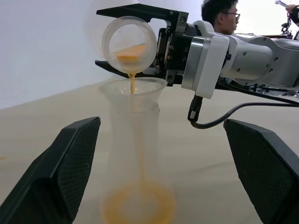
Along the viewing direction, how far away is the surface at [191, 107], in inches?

7.4

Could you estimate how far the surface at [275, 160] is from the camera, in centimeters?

6.3

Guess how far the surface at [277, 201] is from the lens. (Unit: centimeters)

6.2

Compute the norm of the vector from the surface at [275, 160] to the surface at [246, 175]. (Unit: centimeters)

2.0

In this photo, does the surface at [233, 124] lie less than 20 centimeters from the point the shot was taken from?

Yes

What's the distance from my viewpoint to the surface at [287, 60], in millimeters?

204

